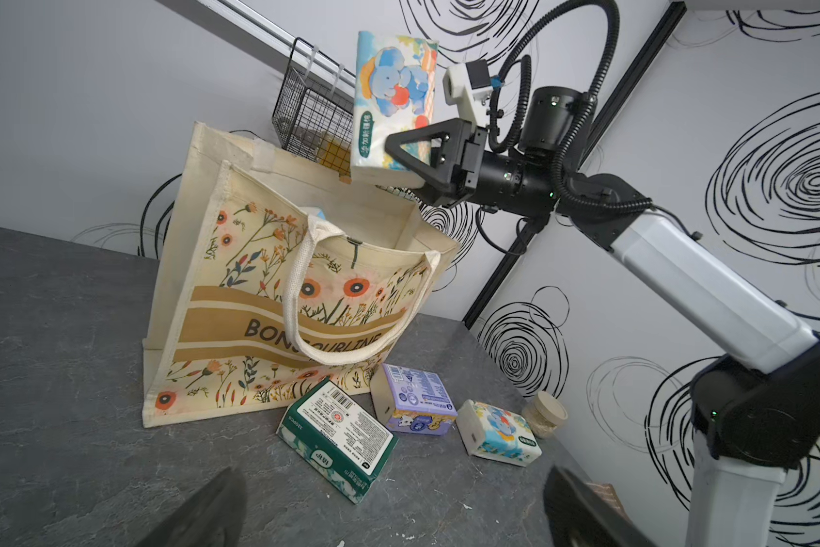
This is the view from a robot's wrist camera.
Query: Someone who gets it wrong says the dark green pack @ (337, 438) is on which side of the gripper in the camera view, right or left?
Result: right
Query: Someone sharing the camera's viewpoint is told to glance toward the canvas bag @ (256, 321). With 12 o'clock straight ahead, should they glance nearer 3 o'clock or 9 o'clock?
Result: 9 o'clock
